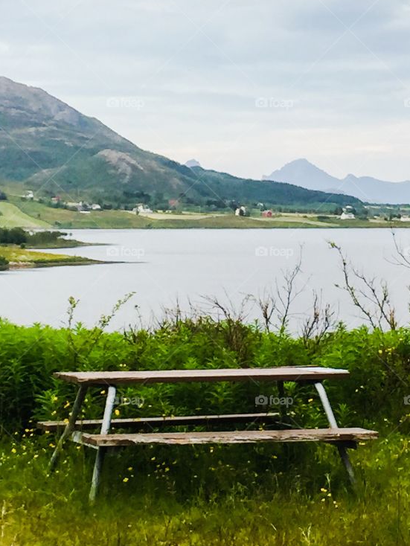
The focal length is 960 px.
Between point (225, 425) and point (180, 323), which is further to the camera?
point (180, 323)

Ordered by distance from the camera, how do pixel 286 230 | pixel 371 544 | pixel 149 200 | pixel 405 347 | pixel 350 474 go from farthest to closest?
1. pixel 149 200
2. pixel 286 230
3. pixel 405 347
4. pixel 350 474
5. pixel 371 544

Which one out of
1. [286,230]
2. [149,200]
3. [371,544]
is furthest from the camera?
[149,200]

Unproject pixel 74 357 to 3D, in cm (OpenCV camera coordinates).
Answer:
(-133, 86, 992)

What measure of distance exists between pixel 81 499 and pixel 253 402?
2.49 metres

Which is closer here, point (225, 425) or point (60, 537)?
point (60, 537)

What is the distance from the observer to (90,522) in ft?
23.3

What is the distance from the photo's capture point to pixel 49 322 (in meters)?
11.3

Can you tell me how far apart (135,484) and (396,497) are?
2124 millimetres

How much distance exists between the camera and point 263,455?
28.5 ft

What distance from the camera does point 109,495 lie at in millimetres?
7706

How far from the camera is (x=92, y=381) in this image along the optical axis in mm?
7804

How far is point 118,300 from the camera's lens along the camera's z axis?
34.8 ft

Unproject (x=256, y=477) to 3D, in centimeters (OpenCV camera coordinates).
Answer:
(44, 173, 823)

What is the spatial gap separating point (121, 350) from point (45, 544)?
359cm

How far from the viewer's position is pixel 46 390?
9.51m

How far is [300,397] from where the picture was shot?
32.4 feet

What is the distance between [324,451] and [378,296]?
4.27 meters

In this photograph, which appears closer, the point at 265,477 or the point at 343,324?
the point at 265,477

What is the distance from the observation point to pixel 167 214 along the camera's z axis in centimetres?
5367

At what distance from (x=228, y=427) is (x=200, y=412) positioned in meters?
0.49

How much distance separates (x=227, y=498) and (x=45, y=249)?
128 ft

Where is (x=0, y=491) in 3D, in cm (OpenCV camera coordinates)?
(-163, 174, 789)
